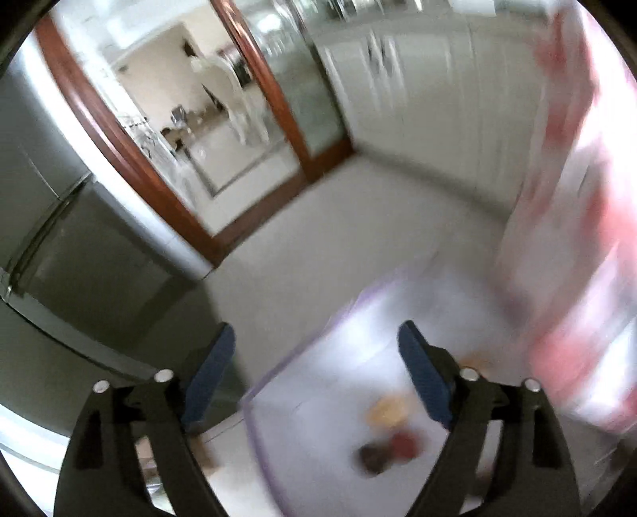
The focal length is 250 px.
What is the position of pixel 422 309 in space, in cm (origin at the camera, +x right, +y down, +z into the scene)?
(12.6, 5.8, 27.6)

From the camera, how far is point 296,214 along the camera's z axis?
125.3 cm

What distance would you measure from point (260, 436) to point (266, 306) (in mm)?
806

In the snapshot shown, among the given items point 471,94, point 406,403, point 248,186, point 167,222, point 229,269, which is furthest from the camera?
point 248,186

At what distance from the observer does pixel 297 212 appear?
4.125 feet

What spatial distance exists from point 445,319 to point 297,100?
128.4 centimetres

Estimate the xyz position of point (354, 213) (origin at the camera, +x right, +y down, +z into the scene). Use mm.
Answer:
(165, -220, 1108)

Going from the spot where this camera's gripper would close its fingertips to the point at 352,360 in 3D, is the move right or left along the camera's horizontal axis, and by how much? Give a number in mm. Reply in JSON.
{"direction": "right", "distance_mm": 41}

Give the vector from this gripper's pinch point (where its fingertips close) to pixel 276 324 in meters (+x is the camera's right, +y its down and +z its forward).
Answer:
(-0.160, 0.208, 0.779)

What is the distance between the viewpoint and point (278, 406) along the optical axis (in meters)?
0.25

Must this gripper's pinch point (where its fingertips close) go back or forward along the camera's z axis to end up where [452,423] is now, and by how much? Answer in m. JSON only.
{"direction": "back", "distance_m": 0.079}

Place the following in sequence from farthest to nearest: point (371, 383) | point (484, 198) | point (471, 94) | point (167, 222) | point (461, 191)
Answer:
point (167, 222), point (461, 191), point (484, 198), point (471, 94), point (371, 383)

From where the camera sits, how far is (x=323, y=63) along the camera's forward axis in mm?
910

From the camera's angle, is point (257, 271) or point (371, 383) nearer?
point (371, 383)

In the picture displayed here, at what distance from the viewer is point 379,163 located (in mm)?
1263

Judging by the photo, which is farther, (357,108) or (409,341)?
(357,108)

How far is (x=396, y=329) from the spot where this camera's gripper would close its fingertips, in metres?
0.18

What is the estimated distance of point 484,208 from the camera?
2.677ft

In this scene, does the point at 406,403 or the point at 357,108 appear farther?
the point at 357,108

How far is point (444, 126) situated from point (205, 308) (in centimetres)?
129.7

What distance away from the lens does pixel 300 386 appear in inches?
9.83

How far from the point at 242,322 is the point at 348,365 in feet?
2.58

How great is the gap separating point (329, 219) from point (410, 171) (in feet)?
1.55

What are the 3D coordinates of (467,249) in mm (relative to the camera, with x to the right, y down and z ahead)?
(543, -42, 777)

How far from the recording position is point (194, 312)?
1.11 meters

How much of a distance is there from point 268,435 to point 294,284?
0.80 meters

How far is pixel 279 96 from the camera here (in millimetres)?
1028
